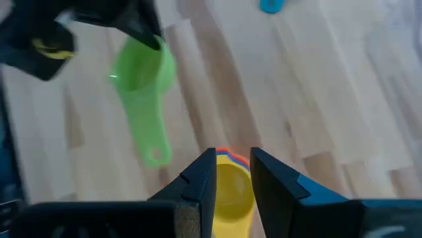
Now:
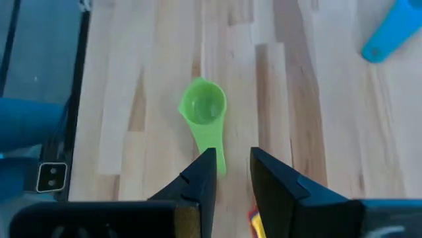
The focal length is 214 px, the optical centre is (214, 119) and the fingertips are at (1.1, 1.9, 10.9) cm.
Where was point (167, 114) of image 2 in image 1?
[99, 117]
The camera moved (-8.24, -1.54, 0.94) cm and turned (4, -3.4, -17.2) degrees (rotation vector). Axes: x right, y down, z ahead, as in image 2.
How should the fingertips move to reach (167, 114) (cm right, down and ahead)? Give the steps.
Same point in image 1: (99, 117)
Lens distortion: small
With the camera's turn undone = (99, 117) rotated by (-4, 3.4, 17.2) degrees = (118, 101)
Shift in x = 118 - 167 = -49 px
Pixels from centre = 118 - 214 = -96 px
Depth = (focal length * move right - pixels from centre * move ahead) / shift = (214 * (-8.24) - (-96) * 0.94) / (-49) = (-1763.36 - (-90.24)) / (-49) = -1673.12 / (-49) = 34.1 cm
Right of the camera = (x - centre x) * depth / focal length = (167 - 214) * 34.1 / 214 = -7.5 cm
Down from the camera = (y - centre y) * depth / focal length = (114 - 119) * 34.1 / 214 = -0.8 cm
Offset = (right, down, depth) - fingertips = (-7.5, -0.8, 34.1) - (1.1, 1.9, 10.9) = (-8.6, -2.7, 23.2) cm
Would the fingertips close on that exact spot? no
